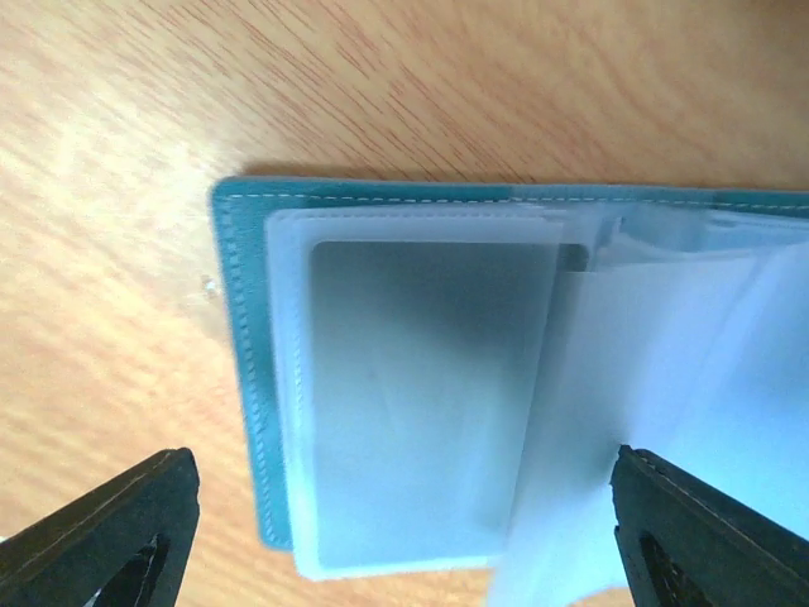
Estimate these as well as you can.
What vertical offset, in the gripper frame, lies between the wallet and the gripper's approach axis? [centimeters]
1.5 up

